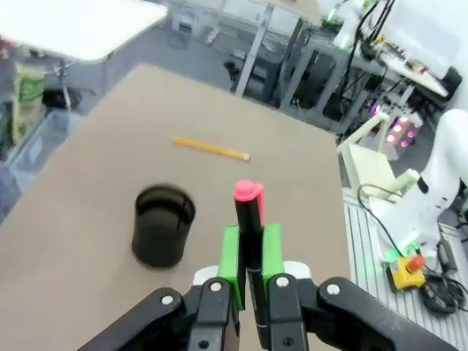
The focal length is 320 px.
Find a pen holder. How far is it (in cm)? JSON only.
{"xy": [164, 206], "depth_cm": 45.9}
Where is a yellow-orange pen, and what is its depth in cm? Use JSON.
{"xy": [181, 141], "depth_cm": 67.2}
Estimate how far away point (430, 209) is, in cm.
73.2
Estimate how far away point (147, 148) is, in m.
0.625
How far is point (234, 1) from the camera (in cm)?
378.3
